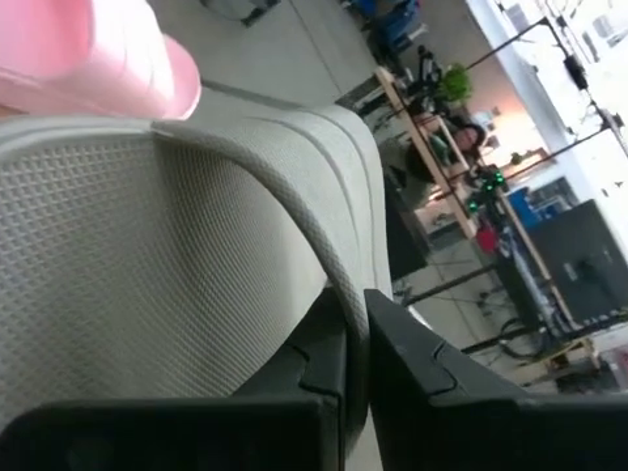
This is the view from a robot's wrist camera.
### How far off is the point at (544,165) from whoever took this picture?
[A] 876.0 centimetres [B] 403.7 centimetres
[B]

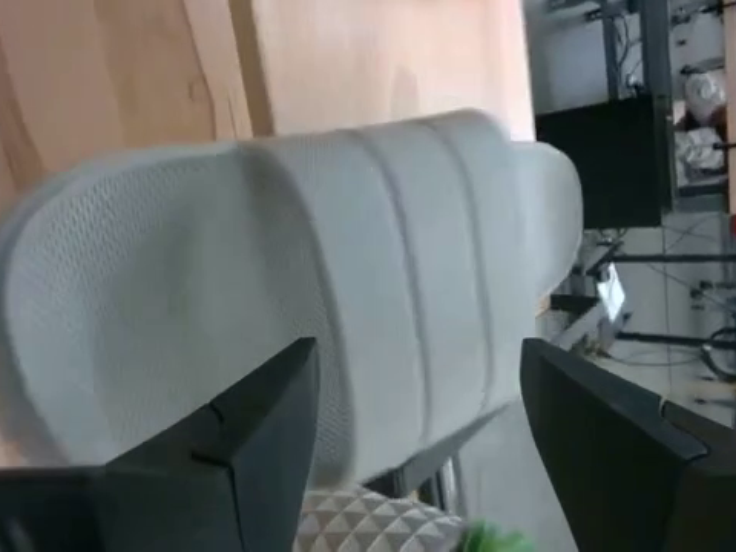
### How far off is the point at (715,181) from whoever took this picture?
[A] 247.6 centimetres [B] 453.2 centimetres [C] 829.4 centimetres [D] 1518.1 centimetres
[A]

